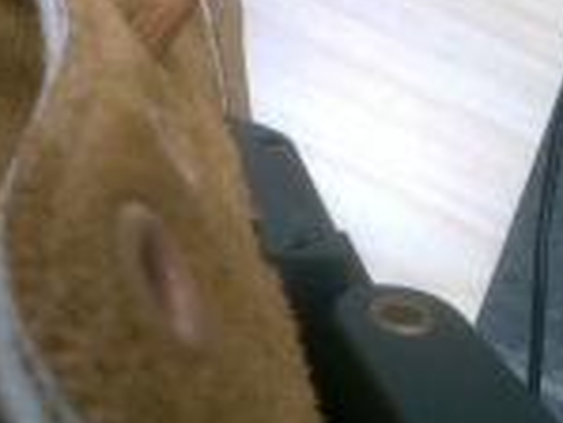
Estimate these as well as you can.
the surface at <334, 375> distance to camera	7.5 centimetres
nearer to lens (the surface at <485, 103> / the surface at <394, 304>)	The surface at <394, 304>
more remote of the surface at <338, 190> and the surface at <549, 334>	The surface at <549, 334>
the surface at <281, 66> distance from viewpoint	26.1 centimetres
